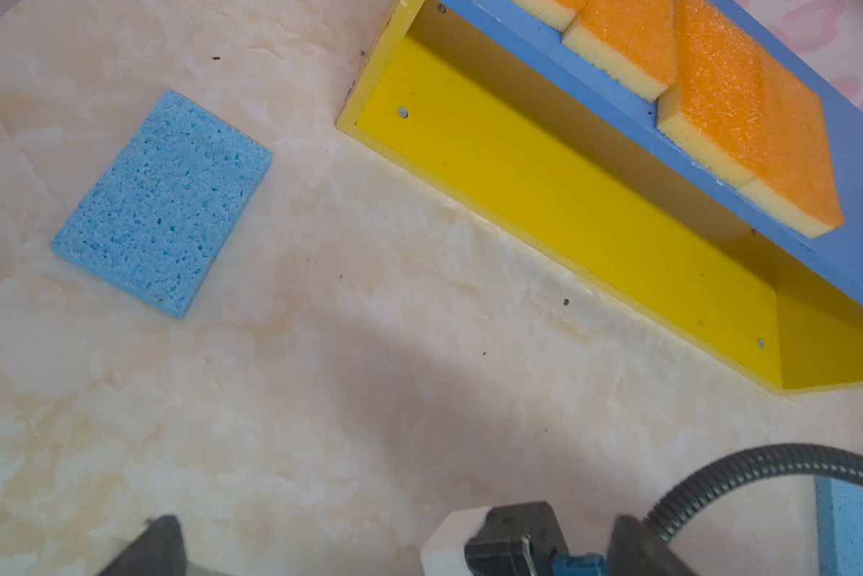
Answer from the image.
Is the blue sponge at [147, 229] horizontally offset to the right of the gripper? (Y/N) N.
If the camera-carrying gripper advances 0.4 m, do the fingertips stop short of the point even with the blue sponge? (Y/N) N.
